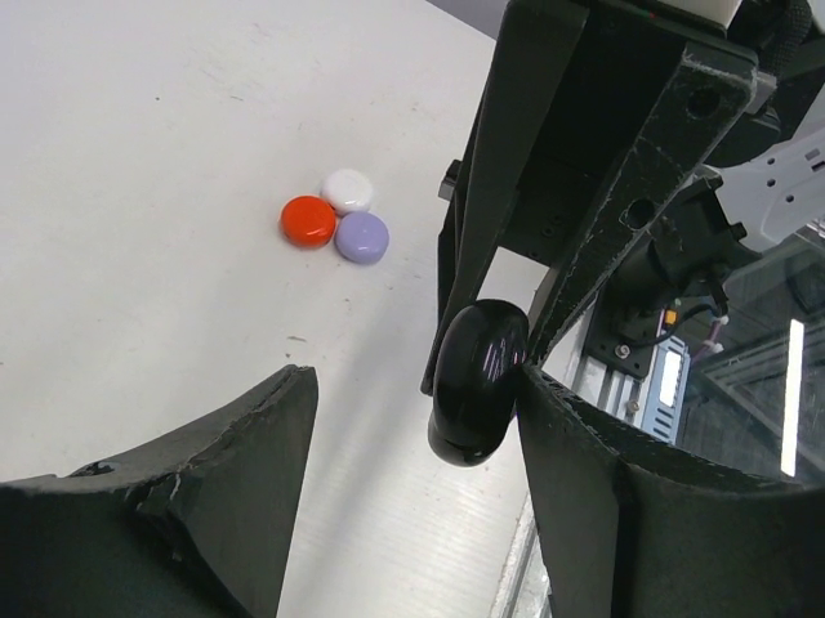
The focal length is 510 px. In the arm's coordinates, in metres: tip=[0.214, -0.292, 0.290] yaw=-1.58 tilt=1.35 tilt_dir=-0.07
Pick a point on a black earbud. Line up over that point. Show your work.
Black earbud: pixel (482, 353)
Going straight down, the gripper lands at: (324, 490)
Error right in the image ≈ 0.015 m
Error up in the image ≈ 0.001 m
Image right, in the arm's axes = (cos(yaw), sin(yaw)) = (cos(-1.58), sin(-1.58)) = (-0.009, -1.000)
Image up, in the arm's axes = (-sin(yaw), cos(yaw)) = (1.000, -0.009)
Move = error right × image right + error up × image up = 0.015 × (-0.009, -1.000) + 0.001 × (1.000, -0.009) = (0.001, -0.015) m
New position = tip + move = (0.214, -0.292) + (0.001, -0.015) = (0.215, -0.307) m
Distance to move = √(0.001² + (-0.015)²) = 0.015 m
Lined up before the move (within 0.02 m)? 0.015 < 0.02, so yes
